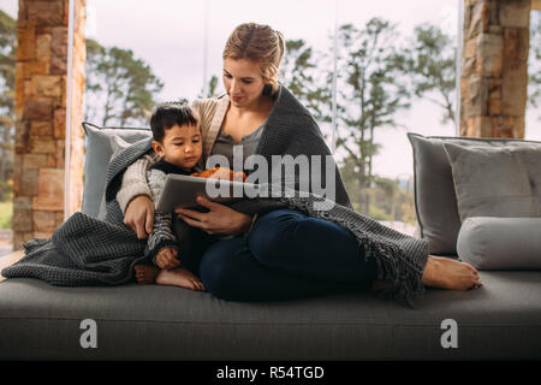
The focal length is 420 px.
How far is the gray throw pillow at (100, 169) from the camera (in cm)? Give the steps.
Edge pixels: (96, 125), (96, 217)
Actual size ≈ 33.9 cm
Size in the image = 217 − 125 = 92 px
Distance from the camera = focal length × actual size / size in the image = 420 × 33.9 / 92 = 154.8 cm
